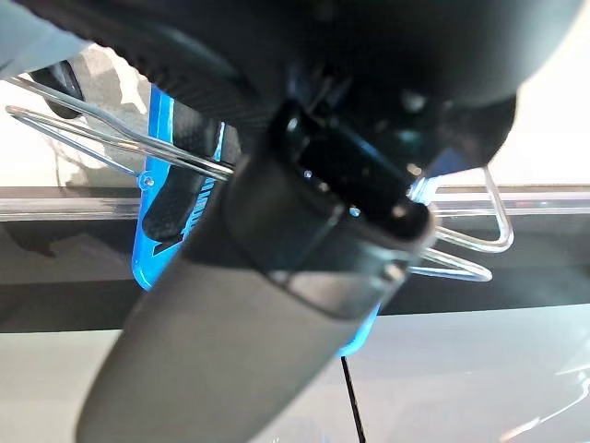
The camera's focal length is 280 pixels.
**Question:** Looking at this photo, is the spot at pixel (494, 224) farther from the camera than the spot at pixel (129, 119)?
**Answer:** Yep

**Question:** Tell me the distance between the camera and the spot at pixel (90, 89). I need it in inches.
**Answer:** 18.7

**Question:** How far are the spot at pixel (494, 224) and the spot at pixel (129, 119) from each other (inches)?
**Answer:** 29.3

